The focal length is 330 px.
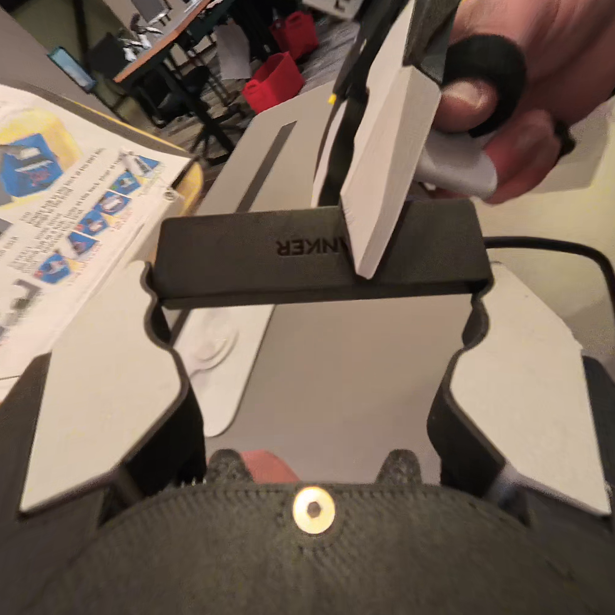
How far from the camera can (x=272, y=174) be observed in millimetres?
640

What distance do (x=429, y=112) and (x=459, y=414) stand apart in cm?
8.7

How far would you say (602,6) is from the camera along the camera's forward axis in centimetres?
12.1

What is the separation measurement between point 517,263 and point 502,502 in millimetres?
291

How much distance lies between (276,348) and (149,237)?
7.26 inches

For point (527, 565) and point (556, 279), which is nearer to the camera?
point (527, 565)

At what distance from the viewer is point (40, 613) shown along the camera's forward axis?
4.4 cm

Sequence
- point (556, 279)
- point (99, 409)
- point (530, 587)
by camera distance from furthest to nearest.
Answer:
point (556, 279) > point (99, 409) > point (530, 587)

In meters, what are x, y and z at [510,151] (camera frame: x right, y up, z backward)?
(0.092, 0.071, -0.144)

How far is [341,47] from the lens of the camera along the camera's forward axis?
2651mm

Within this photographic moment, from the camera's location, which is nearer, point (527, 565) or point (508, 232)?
point (527, 565)

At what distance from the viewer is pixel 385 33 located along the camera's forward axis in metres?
0.128

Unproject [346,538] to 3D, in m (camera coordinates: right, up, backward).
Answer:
(0.005, -0.031, -0.049)

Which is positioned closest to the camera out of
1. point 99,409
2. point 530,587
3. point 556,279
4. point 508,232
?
point 530,587

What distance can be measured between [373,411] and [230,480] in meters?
0.266

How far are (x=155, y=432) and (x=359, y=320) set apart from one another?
1.006ft

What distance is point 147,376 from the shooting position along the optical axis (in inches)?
3.04

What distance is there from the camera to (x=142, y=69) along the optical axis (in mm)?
2106

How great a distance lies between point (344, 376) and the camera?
0.340 m

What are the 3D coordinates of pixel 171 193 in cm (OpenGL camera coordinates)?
(-14.4, 12.3, -35.1)

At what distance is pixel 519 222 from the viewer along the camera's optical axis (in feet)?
1.022

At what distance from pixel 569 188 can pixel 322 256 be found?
1.064 ft
